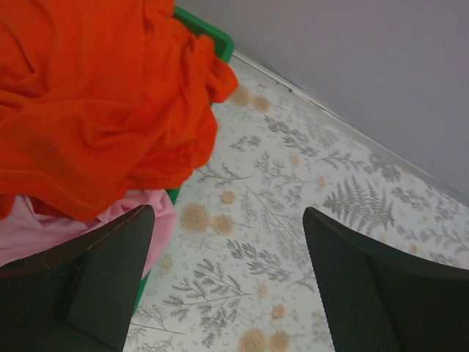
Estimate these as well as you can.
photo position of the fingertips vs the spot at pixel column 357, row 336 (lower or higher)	higher
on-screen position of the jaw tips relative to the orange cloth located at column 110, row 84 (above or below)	below
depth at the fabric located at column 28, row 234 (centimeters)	26.4
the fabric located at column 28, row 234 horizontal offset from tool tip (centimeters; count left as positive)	+18.6
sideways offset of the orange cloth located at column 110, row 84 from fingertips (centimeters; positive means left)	+10.1
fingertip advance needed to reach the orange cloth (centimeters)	13.5
